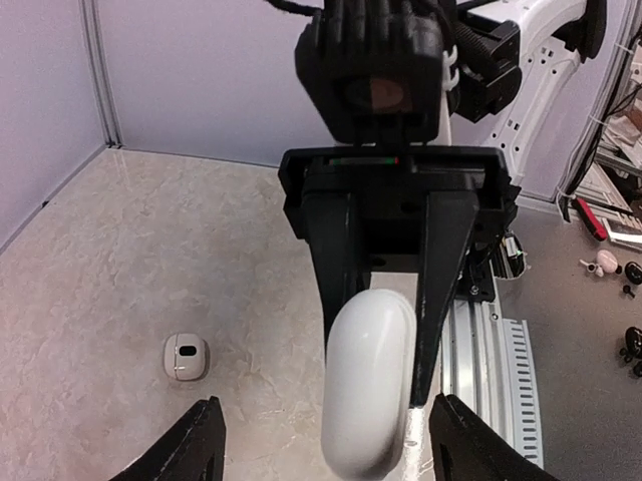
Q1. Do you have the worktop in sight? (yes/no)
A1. yes

